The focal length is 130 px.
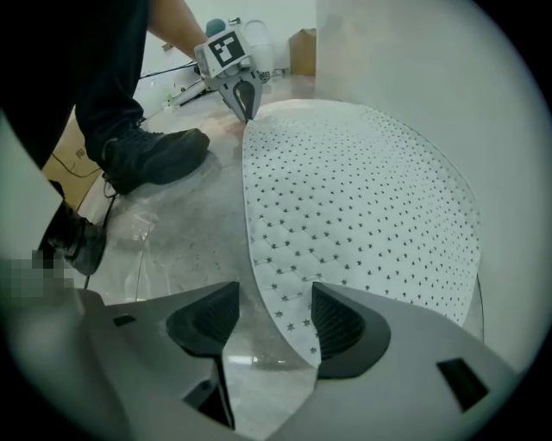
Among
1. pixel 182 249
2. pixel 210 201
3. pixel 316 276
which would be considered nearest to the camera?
pixel 316 276

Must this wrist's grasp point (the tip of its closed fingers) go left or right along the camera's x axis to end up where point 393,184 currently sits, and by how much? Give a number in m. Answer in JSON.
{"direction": "right", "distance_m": 0.181}

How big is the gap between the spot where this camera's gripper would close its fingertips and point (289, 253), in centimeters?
3.2

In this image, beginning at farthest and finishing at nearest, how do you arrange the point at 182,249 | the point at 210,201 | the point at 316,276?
the point at 210,201
the point at 182,249
the point at 316,276

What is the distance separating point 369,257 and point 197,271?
0.558 feet

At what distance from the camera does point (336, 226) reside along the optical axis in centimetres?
12.3

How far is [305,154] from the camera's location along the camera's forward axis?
18.4cm

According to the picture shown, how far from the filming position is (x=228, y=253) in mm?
125

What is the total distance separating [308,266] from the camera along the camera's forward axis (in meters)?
0.107

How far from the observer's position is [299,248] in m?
0.116

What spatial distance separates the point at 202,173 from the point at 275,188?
0.432 feet

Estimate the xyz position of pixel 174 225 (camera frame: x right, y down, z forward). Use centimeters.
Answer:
(-13.3, 0.8, 15.0)

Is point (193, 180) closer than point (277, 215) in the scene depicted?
No

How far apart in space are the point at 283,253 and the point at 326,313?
0.061 meters

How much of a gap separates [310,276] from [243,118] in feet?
1.114

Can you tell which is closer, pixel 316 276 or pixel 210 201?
pixel 316 276

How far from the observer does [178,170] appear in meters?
0.185

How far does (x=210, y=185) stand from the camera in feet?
0.581

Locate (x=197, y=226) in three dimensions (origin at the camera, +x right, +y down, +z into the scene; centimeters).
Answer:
(-9.2, 0.8, 14.5)

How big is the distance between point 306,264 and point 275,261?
28 millimetres

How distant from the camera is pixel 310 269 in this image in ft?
0.347

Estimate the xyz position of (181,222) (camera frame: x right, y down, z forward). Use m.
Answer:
(-0.121, 0.004, 0.150)

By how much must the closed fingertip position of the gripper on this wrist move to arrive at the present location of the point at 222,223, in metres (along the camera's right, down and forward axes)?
(-0.051, -0.048, 0.037)

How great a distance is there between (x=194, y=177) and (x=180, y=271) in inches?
5.90

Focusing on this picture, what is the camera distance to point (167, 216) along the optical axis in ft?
0.520

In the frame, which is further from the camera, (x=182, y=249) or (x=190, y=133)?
(x=190, y=133)
